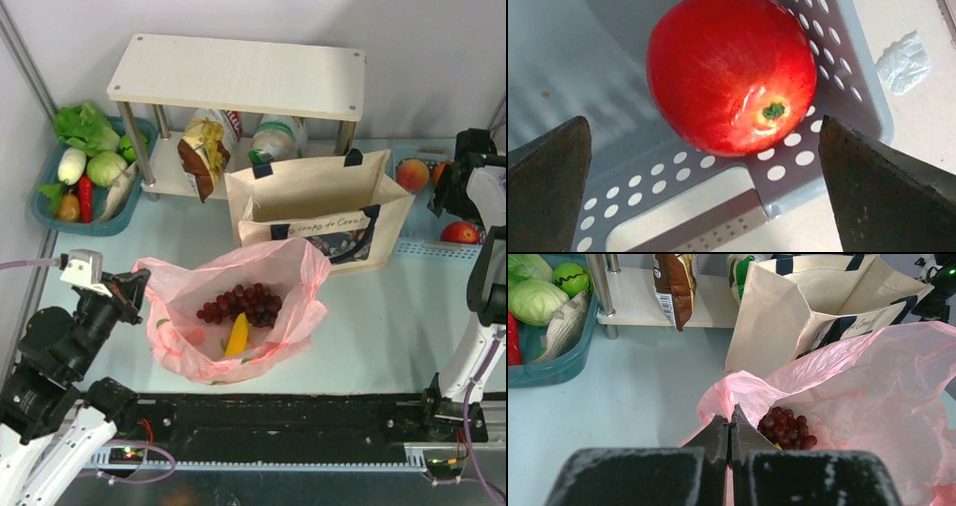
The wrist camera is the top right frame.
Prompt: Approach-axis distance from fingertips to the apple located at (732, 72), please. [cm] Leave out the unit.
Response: 2.6

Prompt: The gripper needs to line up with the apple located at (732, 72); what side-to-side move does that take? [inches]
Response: right: 0.4

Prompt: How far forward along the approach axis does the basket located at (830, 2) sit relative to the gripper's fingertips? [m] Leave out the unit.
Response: 0.039

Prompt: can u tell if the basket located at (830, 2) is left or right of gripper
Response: right

